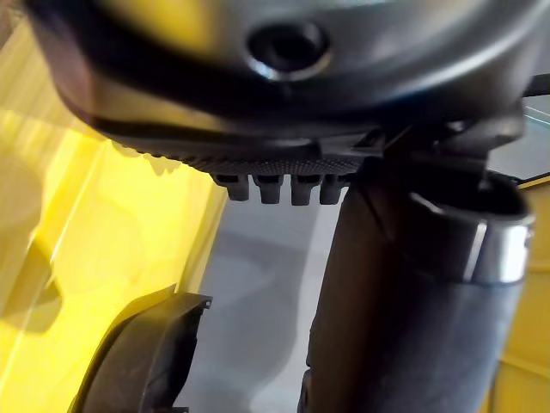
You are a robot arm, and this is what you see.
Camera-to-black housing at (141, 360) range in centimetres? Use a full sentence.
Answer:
The image puts the black housing at (141, 360) at a depth of 17.6 centimetres.
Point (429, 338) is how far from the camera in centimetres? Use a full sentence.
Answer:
The estimated depth of point (429, 338) from the camera is 5.0 centimetres.
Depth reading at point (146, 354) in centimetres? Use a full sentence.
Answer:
The distance between the lens and point (146, 354) is 17.9 centimetres.
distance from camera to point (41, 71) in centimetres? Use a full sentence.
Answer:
Point (41, 71) has a depth from the camera of 11.3 centimetres.
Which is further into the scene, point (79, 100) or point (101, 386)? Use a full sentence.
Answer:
Of the two, point (79, 100) and point (101, 386), the farther is point (101, 386).
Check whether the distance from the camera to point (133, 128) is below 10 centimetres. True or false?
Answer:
True
